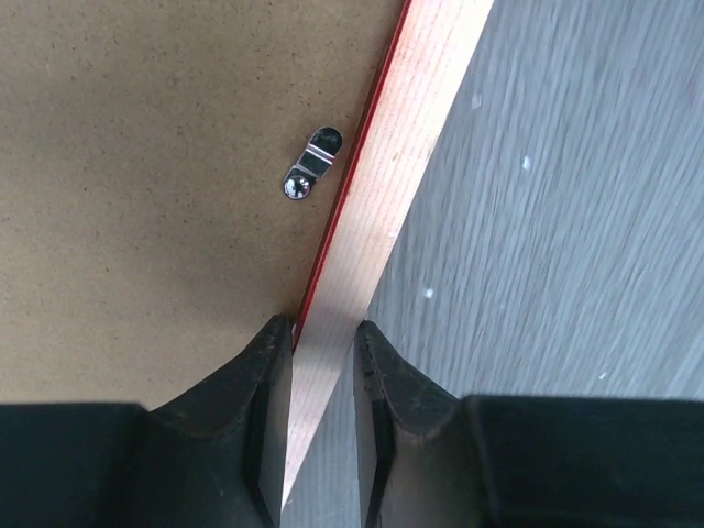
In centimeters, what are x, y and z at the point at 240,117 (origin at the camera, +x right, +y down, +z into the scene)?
(-2.9, -3.8, 12.3)

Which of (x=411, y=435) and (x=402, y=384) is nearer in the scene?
(x=411, y=435)

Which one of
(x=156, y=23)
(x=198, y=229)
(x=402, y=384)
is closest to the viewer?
(x=402, y=384)

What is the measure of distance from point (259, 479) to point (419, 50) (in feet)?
0.294

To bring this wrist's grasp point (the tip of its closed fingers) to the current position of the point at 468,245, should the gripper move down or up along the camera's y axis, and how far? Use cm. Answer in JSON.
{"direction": "up", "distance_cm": 2.4}

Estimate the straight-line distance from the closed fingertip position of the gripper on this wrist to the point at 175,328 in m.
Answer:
0.051

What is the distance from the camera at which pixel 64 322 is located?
15.3 cm

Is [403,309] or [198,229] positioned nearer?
[198,229]

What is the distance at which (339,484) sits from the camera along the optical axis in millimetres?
207

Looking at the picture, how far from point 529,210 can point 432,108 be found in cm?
5.1

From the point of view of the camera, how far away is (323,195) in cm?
13.5

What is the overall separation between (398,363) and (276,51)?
80mm

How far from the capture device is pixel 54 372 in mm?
164

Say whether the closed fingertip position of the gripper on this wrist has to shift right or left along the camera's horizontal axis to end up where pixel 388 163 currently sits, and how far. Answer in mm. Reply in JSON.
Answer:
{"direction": "right", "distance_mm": 19}

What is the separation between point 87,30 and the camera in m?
0.109

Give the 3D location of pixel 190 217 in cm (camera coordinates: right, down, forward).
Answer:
(-4.7, -1.4, 13.7)

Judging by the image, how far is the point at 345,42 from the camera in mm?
116

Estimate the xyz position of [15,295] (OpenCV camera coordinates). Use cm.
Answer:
(-10.8, 1.0, 14.6)

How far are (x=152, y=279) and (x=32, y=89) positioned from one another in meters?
0.061

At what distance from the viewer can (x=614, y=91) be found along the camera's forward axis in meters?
0.125

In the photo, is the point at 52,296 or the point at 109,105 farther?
the point at 52,296

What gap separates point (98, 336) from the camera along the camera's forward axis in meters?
0.157

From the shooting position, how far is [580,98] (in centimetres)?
12.6

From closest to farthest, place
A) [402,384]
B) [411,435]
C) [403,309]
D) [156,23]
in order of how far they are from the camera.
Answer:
[411,435] → [402,384] → [156,23] → [403,309]

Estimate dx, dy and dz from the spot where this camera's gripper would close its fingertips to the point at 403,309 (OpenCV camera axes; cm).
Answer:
(2.7, -0.4, 1.1)

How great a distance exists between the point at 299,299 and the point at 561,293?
8.6 cm

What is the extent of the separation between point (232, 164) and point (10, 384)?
0.123m
